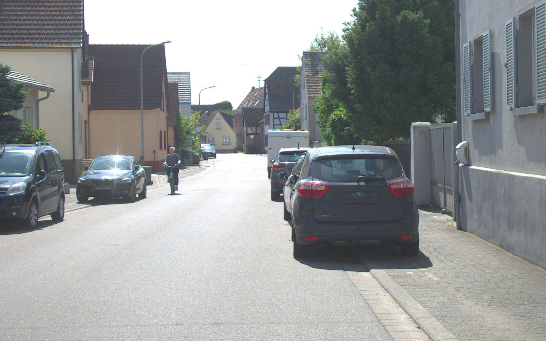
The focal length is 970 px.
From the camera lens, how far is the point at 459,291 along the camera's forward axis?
10528mm

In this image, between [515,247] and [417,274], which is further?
[515,247]

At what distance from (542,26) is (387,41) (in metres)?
14.5

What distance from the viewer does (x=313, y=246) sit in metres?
13.4

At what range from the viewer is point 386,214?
1330cm

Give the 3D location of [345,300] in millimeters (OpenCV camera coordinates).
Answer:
(776, 1382, 10177)

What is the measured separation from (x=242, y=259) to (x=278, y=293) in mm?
3370

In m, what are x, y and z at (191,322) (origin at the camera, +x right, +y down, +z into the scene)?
(-0.71, 1.38, 8.67)

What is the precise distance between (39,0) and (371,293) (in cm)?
4145

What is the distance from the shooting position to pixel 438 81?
25.7m

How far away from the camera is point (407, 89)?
1051 inches

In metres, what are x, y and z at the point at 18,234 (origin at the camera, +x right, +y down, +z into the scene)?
(-4.86, 1.29, 18.74)

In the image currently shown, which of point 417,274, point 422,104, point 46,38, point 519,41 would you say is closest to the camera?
point 417,274

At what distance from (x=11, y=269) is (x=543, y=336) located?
7.32 meters

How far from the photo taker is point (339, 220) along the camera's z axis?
13.3 m

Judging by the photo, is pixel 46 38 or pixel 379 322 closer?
pixel 379 322

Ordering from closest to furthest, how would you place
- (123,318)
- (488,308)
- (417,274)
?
(123,318) < (488,308) < (417,274)

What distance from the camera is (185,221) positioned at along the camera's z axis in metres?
20.9

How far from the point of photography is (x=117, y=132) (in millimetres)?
66606

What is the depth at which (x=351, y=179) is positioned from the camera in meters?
13.9

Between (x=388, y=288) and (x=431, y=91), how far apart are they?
15.7 meters

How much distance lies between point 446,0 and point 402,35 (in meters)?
1.62

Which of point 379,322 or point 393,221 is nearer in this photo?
point 379,322
